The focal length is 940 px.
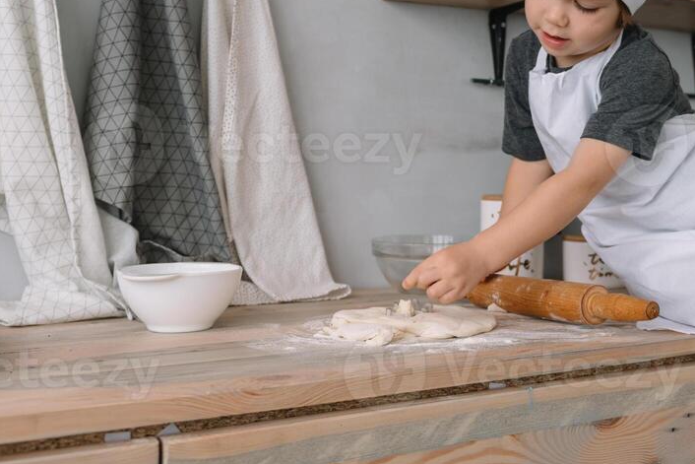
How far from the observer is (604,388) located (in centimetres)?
99

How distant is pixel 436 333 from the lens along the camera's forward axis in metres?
1.04

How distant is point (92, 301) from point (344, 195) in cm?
47

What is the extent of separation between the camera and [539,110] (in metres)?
1.27

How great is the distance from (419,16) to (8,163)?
2.30ft

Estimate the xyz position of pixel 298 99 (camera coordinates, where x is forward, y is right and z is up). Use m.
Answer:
(1.49, -0.08, 0.21)

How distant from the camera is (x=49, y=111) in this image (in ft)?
4.06

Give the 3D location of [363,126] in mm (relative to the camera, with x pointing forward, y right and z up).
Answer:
(1542, 28, 174)

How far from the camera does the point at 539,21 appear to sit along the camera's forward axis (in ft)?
3.89

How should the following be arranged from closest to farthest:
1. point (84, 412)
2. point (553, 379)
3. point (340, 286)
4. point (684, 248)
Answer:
point (84, 412) → point (553, 379) → point (684, 248) → point (340, 286)

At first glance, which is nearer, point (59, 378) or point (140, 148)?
point (59, 378)

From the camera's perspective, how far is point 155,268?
1193 millimetres

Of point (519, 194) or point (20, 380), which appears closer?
point (20, 380)

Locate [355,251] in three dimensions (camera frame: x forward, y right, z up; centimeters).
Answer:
(154, 2, -3)

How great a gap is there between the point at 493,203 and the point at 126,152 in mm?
561

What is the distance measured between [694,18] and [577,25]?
63cm

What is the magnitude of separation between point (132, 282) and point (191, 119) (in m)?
0.31

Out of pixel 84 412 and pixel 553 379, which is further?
pixel 553 379

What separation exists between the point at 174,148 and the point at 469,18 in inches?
23.2

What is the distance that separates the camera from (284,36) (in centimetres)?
147

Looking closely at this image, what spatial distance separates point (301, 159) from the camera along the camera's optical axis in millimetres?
1451

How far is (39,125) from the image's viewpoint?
4.04 feet

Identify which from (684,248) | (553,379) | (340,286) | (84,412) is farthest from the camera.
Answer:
(340,286)
